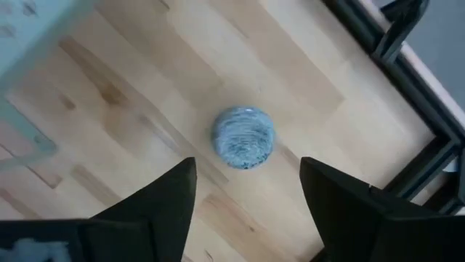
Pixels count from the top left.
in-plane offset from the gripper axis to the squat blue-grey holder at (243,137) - right by 0.2 centimeters; down by 3.5 centimeters
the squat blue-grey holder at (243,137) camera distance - 23.7 centimeters
